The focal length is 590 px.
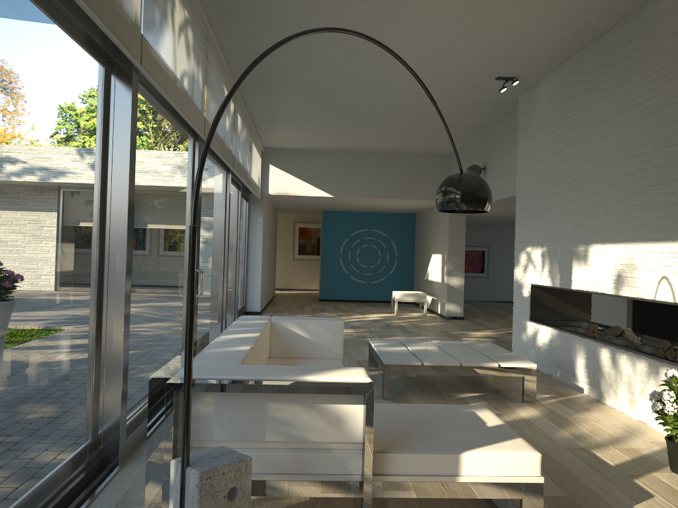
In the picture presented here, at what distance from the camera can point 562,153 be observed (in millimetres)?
5674

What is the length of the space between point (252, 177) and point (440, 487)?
290 inches

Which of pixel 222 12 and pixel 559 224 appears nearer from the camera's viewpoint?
pixel 222 12

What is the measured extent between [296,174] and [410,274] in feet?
15.7

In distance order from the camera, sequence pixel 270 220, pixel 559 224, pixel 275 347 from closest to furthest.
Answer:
pixel 275 347
pixel 559 224
pixel 270 220

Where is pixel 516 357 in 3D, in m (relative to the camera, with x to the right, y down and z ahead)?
(1.51, 0.94, 4.99)

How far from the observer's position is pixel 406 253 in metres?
14.3

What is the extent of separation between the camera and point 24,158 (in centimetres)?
220

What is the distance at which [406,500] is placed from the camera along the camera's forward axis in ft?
8.94

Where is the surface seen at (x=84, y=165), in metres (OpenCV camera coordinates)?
(-1.21, -0.38, 2.78)

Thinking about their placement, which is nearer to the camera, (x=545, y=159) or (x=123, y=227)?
(x=123, y=227)

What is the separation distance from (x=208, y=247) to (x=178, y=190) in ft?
4.69

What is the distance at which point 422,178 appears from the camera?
10866mm

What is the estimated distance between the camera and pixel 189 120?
4303mm

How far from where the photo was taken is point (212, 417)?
2.25 m

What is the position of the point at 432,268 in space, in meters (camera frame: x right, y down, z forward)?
(1.94, 0.45, 12.25)

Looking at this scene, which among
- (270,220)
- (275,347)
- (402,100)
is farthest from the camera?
(270,220)

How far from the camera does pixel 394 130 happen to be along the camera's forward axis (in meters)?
8.93

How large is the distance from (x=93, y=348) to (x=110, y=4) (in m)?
1.65

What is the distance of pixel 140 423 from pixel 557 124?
465 cm

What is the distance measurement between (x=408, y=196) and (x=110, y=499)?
8782mm

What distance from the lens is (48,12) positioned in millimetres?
2338

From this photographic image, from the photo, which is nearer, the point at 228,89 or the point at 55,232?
the point at 55,232
